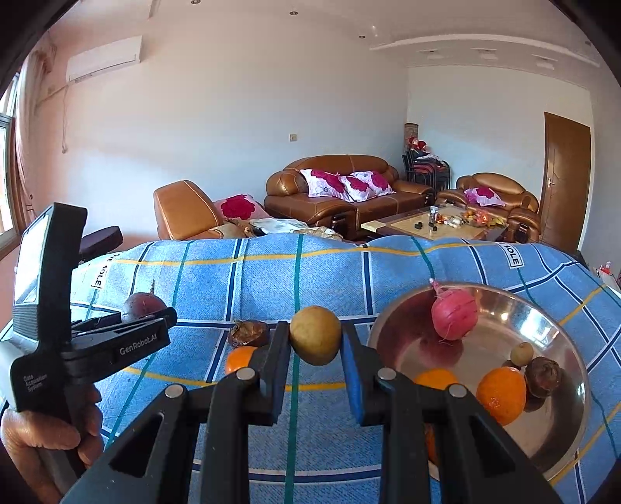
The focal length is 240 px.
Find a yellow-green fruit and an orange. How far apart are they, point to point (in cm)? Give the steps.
Yellow-green fruit: at (315, 328), depth ≈ 10.6 cm
Orange: at (238, 359), depth ≈ 17.3 cm
Offset across the image ≈ 7.6 cm
Depth offset = 17.3 - 10.6 = 6.7 cm
Total distance = √(offset across the image² + depth offset²) = √(7.6² + 6.7²) = 10.1 cm
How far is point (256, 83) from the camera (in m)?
1.992
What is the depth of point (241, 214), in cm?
179.4
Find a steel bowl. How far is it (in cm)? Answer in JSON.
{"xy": [419, 343], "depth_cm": 20.9}
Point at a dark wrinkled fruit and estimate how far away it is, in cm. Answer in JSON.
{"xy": [248, 333], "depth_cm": 21.3}
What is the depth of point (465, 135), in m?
2.887
